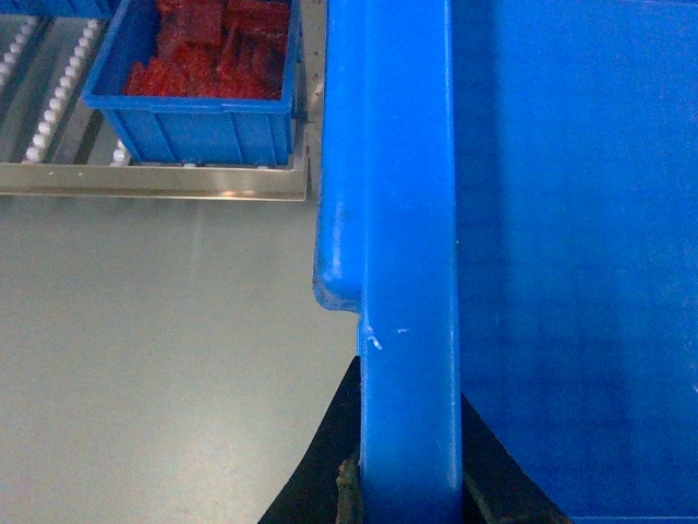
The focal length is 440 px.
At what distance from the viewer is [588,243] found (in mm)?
234

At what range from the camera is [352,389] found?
0.085m

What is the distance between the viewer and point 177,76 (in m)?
0.943

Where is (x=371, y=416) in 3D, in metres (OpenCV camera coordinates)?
(0.002, 0.022, 0.066)

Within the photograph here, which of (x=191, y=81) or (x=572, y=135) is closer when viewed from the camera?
(x=572, y=135)

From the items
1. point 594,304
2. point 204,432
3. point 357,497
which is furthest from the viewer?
point 204,432

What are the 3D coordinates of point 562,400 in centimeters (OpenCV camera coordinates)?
(10.5, 6.6, 22.7)

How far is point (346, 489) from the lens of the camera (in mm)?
64

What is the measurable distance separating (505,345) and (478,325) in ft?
0.058

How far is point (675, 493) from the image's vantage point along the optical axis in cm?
23.5

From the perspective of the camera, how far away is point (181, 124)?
0.852 meters

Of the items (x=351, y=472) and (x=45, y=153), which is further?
(x=45, y=153)

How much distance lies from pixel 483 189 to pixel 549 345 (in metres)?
0.094

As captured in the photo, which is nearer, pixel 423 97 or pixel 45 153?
pixel 423 97

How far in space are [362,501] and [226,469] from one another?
0.947 meters

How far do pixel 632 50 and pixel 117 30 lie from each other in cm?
97.5

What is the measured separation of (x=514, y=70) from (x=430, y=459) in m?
0.258

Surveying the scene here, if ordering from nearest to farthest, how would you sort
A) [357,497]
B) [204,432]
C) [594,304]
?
[357,497] < [594,304] < [204,432]

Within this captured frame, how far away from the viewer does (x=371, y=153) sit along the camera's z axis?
74 millimetres

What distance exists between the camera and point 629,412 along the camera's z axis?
22.6 centimetres

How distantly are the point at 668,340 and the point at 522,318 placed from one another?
0.092 metres

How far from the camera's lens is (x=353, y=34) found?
0.078 metres

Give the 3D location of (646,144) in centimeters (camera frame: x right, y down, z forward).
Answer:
(17.1, -7.6, 26.2)
